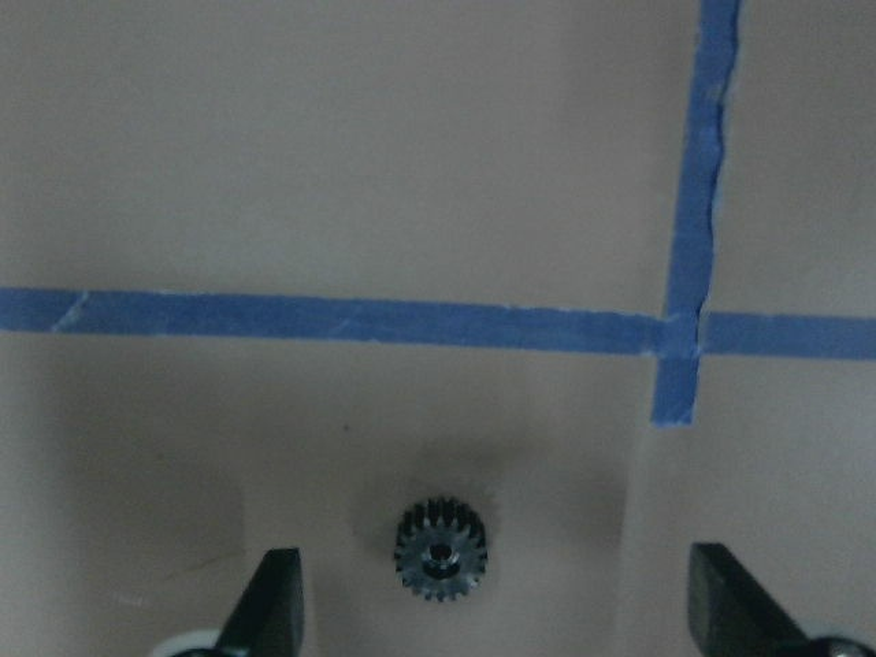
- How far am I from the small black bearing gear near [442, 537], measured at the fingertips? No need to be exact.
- ~19 millimeters.
